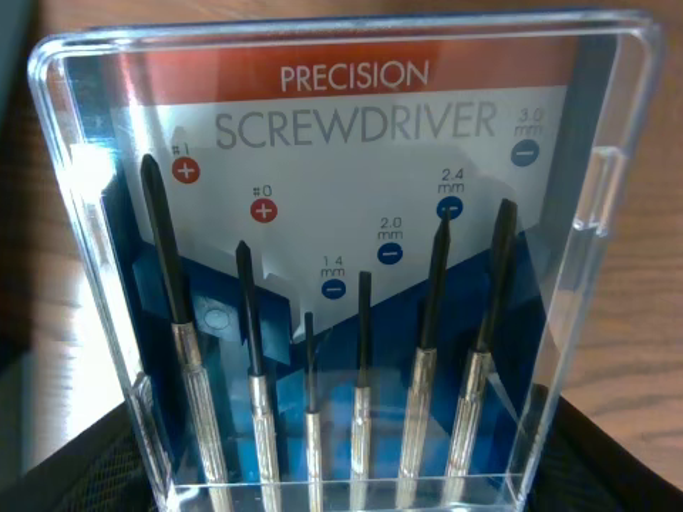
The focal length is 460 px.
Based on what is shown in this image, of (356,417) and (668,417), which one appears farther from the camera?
(668,417)

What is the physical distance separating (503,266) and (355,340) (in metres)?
0.023

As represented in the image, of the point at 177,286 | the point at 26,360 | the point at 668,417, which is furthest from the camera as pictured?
the point at 668,417

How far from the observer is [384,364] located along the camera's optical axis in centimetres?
6.9

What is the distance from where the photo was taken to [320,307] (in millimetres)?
65

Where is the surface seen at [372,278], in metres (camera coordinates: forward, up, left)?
(0.063, -0.003, -0.004)

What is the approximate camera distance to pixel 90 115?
5.0 centimetres

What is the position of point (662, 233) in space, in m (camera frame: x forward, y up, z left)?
(0.225, 0.010, -0.149)

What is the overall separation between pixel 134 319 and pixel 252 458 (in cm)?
3.0

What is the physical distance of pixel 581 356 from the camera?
244mm

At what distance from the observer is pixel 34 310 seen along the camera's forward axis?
0.211m

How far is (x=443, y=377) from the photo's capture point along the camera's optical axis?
6.8 cm

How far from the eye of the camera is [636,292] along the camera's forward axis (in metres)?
0.234

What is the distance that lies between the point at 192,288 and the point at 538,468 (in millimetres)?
55

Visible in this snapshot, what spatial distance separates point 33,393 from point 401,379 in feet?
0.772

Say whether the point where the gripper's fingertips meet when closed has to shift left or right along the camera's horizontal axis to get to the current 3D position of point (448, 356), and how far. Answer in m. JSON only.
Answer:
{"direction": "right", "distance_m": 0.023}

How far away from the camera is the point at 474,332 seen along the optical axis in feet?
0.220

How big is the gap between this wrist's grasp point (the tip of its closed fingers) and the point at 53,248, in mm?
169

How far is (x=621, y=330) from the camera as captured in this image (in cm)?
24.1

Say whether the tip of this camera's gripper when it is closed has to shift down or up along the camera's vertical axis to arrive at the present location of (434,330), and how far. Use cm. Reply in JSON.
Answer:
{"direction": "up", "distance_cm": 2.4}

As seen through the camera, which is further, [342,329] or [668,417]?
[668,417]

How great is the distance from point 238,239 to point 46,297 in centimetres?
19.8

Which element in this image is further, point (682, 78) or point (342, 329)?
point (682, 78)

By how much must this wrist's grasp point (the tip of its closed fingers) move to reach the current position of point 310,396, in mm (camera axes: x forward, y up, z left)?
(-25, 13, -3)

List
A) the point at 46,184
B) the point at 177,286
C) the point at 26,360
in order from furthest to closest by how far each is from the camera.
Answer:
the point at 26,360, the point at 46,184, the point at 177,286

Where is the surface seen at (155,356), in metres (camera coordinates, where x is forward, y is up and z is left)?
(0.063, -0.014, 0.026)
